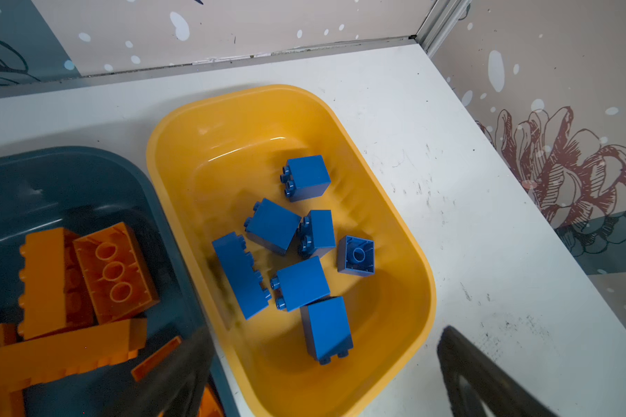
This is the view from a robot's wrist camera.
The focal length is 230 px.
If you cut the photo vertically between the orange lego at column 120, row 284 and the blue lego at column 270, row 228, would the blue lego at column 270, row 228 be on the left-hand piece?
no
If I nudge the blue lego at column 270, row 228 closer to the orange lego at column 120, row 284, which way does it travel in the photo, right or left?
left
